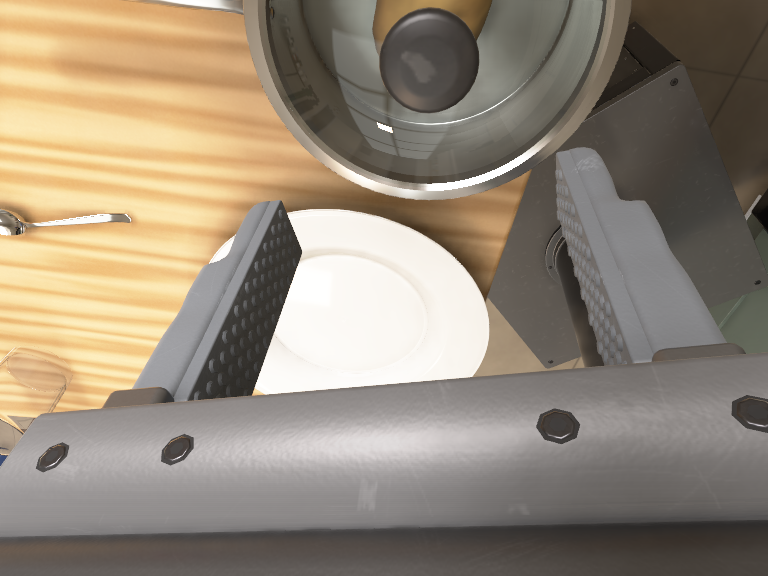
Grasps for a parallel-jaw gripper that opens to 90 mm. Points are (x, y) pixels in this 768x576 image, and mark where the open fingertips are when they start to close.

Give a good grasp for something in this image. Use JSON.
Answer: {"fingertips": [[56, 203], [68, 231]]}

